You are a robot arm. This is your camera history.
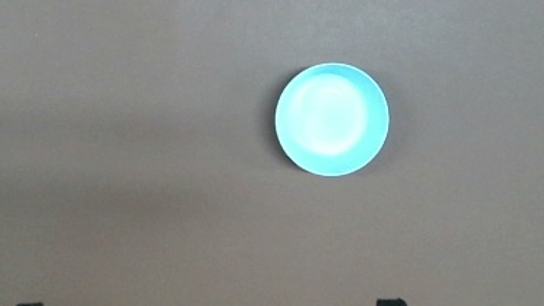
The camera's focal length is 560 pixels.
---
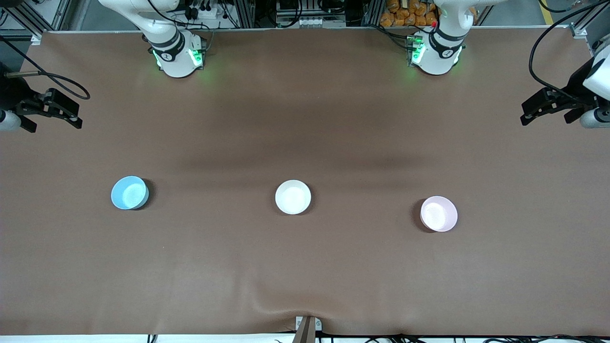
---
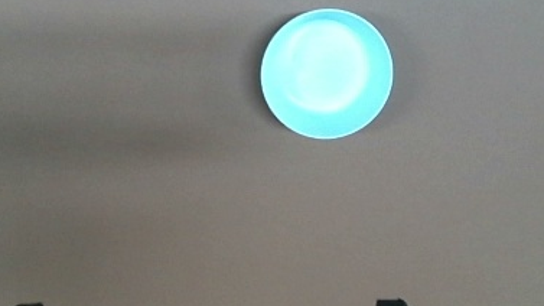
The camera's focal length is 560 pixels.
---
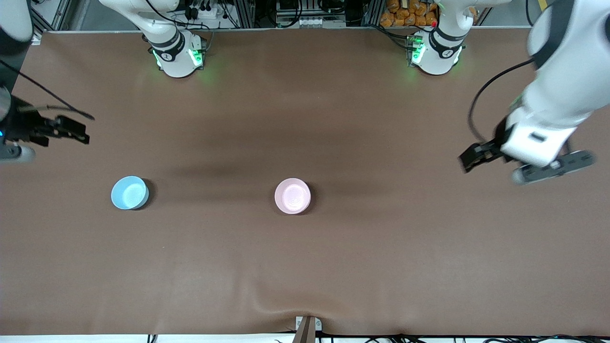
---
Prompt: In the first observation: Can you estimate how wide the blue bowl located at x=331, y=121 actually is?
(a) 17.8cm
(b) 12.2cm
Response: (b)

